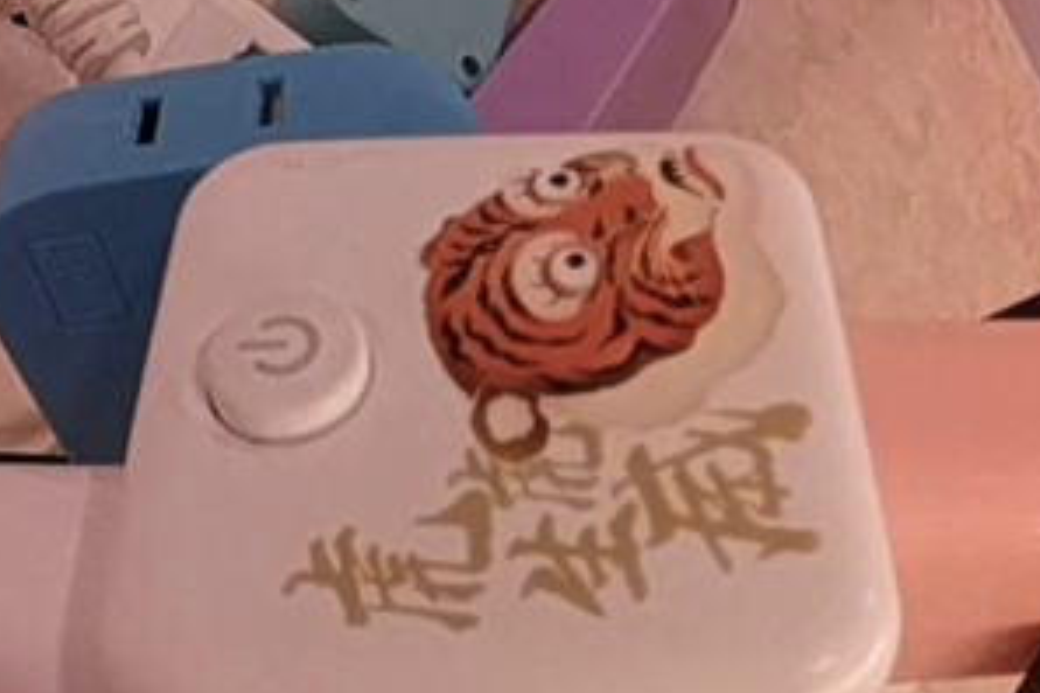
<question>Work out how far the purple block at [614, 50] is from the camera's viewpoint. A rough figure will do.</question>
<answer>~29 cm.</answer>
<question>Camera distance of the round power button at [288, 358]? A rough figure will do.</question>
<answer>~9 cm.</answer>
